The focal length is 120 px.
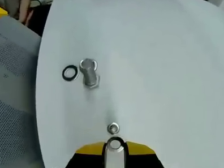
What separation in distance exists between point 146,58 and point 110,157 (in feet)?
0.69

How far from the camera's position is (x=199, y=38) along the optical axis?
28.9 centimetres

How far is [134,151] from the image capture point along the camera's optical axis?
0.280ft

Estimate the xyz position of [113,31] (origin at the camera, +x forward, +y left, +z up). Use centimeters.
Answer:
(27.8, -0.5, 13.0)

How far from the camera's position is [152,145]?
18.6 cm

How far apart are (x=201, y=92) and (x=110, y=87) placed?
213mm

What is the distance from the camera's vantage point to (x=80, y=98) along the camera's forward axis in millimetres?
216

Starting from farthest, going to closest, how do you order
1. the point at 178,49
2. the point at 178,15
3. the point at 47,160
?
the point at 178,15 → the point at 178,49 → the point at 47,160

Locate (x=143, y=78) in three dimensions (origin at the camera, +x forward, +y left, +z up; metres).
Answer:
(0.232, -0.062, 0.010)

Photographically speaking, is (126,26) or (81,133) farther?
(126,26)

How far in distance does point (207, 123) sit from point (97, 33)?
1.106ft

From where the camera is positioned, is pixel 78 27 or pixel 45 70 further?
pixel 78 27

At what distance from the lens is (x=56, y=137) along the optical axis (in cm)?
18.8

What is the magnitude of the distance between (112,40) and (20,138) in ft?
0.99

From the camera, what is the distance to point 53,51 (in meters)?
0.26

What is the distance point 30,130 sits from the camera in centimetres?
21.0

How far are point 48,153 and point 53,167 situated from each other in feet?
0.10

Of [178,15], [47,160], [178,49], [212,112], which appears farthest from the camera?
[178,15]

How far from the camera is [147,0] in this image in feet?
1.14

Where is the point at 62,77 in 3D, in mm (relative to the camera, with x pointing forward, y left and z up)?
(231, 101, 15)

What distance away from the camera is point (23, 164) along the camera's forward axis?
0.16 metres

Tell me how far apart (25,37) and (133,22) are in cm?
29.3

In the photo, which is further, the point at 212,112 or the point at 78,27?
the point at 78,27
